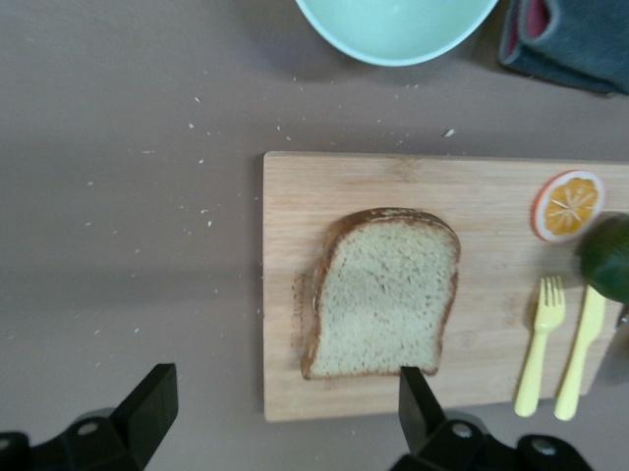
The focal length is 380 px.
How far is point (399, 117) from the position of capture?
262mm

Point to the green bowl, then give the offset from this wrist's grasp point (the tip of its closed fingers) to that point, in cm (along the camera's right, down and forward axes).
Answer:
[398,26], offset (5.7, -18.1, 5.2)

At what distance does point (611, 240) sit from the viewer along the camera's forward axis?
275 mm

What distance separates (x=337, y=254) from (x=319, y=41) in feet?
0.451

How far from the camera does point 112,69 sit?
0.744ft

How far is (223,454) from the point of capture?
1.189ft

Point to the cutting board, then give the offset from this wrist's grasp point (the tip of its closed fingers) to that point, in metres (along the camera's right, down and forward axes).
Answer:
(491, 197), offset (0.141, -0.089, 0.117)

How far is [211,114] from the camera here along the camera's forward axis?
0.244 meters

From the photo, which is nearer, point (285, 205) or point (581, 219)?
point (285, 205)

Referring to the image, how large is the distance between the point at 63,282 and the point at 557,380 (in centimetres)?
44.4

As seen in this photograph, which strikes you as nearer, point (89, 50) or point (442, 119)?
point (89, 50)

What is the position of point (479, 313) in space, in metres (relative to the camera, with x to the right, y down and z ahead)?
(0.138, 0.065, 0.323)

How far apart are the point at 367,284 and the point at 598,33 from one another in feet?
0.693

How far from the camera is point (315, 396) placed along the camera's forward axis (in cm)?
33.4

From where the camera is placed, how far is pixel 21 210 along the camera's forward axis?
0.822 feet

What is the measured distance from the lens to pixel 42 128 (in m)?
0.234

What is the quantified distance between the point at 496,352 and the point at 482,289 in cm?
7.3

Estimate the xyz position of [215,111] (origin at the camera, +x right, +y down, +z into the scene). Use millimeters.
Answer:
(-65, -81, 244)

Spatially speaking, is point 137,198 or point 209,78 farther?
point 137,198
